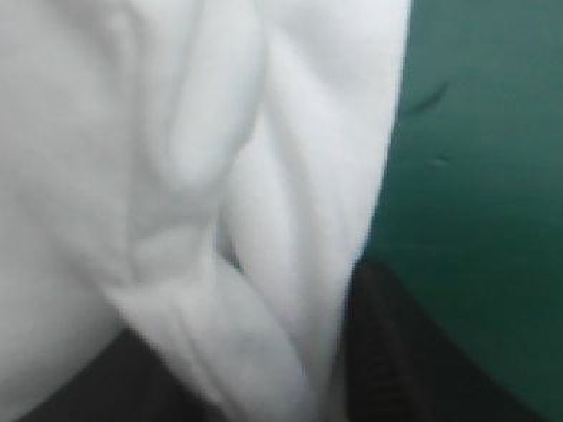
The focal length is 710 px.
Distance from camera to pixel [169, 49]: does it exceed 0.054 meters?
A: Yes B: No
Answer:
A
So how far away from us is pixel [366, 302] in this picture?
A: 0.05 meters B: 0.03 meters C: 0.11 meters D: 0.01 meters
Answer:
C
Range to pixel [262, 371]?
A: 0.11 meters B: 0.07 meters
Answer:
A
